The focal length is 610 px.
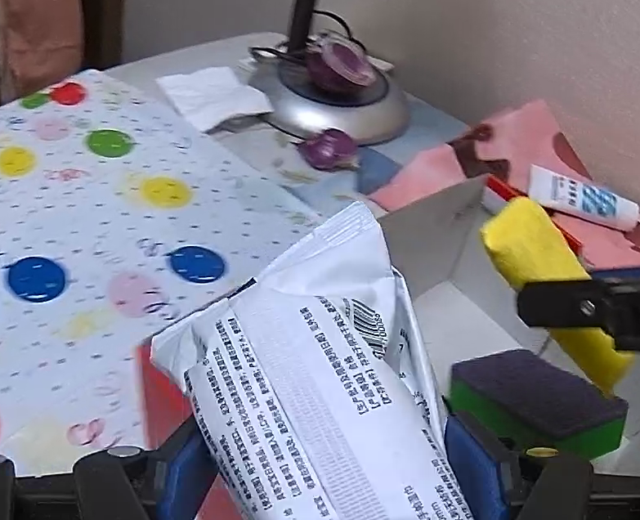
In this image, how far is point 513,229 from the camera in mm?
224

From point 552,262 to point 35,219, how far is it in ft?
1.259

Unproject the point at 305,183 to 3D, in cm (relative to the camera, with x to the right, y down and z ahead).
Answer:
(-1.3, -6.7, 53.3)

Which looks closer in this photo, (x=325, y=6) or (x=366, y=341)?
(x=366, y=341)

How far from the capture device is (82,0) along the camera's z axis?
0.992 metres

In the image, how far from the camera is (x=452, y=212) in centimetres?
40.5

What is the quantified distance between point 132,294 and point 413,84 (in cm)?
48.4

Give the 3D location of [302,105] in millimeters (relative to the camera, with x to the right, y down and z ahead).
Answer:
(-18, -149, 579)

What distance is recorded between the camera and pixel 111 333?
1.254 ft

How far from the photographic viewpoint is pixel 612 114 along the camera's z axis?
0.598m

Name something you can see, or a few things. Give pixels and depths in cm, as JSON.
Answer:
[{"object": "white printed packet", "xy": [340, 434], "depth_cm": 11.0}]

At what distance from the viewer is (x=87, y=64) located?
1066mm

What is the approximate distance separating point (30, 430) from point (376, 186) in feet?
1.173

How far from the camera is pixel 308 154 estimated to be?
0.550 m

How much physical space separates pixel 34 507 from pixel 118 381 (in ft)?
0.961

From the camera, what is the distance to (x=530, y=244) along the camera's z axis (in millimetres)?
221

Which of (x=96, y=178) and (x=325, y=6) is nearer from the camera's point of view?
(x=96, y=178)

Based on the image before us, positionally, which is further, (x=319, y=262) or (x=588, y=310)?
(x=588, y=310)
